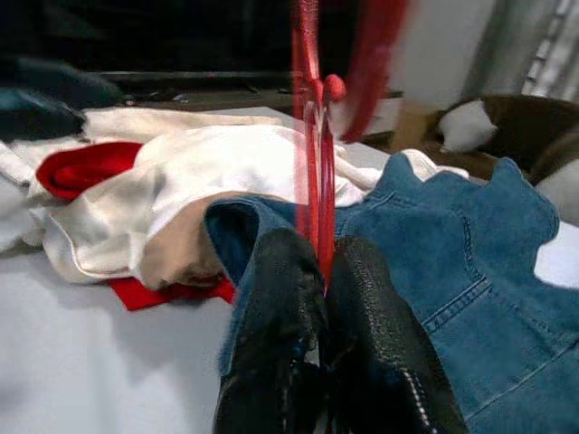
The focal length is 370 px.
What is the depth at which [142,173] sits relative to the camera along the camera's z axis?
13.71 inches

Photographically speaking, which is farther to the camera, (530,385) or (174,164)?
(174,164)

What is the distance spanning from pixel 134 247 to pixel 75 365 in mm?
92

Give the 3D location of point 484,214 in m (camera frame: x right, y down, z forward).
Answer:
(0.168, 0.001, 0.309)

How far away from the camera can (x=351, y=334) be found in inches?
2.46

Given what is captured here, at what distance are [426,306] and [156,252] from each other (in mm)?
198

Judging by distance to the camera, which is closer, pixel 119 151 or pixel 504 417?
pixel 504 417

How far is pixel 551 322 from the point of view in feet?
0.801

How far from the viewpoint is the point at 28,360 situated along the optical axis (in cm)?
24.5

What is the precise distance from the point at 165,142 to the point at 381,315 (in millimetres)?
378

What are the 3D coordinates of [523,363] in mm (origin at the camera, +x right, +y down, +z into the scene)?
(142, 90, 217)

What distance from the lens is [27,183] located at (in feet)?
1.304

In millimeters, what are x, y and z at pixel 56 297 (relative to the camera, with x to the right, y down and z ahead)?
(-191, 70, 302)

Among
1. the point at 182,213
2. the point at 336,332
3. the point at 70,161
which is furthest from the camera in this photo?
the point at 70,161

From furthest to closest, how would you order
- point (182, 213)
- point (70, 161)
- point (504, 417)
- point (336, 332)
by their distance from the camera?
1. point (70, 161)
2. point (182, 213)
3. point (504, 417)
4. point (336, 332)

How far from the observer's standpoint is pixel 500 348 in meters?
0.226

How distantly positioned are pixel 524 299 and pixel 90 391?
0.996ft

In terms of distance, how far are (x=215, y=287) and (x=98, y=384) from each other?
4.47 inches

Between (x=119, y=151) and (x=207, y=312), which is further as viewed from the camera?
(x=119, y=151)

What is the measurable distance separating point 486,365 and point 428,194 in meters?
0.173

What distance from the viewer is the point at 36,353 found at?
0.823 feet

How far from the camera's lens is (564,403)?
204mm

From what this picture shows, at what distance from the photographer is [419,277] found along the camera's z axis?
26.9 cm
